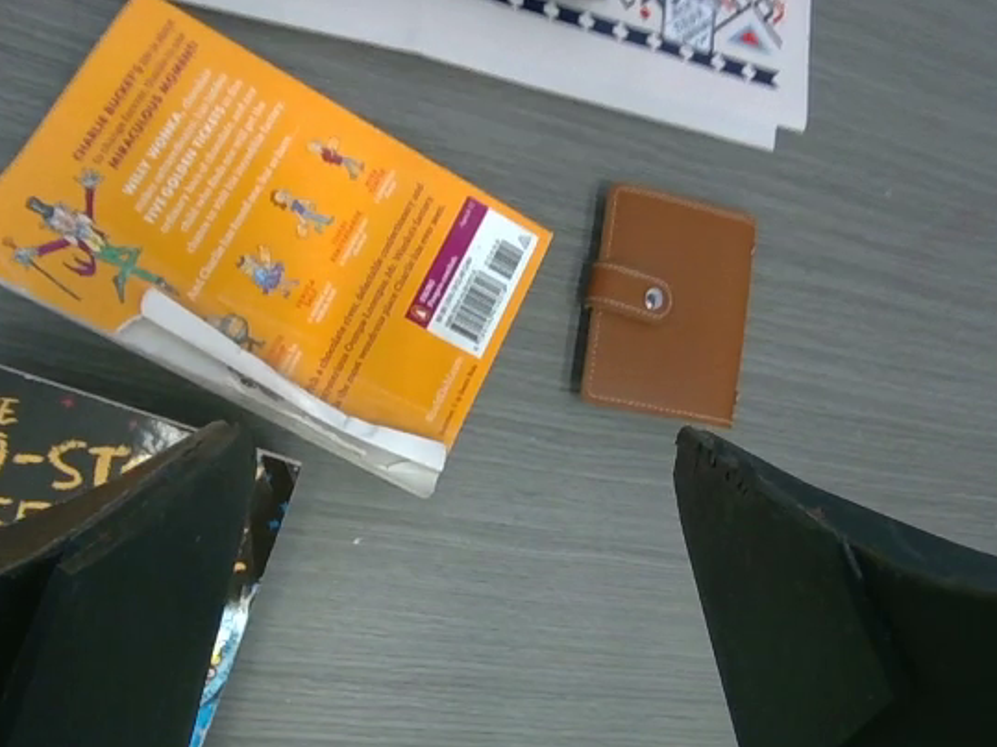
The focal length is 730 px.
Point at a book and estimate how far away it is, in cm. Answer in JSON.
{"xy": [195, 206], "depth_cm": 27.7}
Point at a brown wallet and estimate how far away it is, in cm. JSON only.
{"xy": [672, 270], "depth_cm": 33.7}
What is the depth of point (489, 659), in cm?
31.2
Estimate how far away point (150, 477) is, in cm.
10.8
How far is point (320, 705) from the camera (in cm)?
29.2
